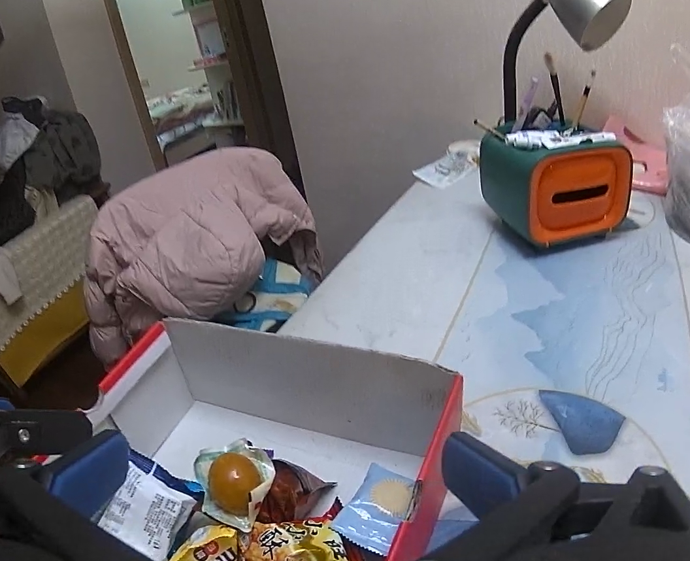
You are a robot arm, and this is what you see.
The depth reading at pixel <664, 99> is 83.1 cm.
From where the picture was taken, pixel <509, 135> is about 60.1 cm away.
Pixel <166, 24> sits 314.9 cm from the camera.
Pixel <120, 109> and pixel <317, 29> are 118.8 cm apart.
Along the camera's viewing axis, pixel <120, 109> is 187.4 cm out.
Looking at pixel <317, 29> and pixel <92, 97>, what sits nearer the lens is pixel <317, 29>.
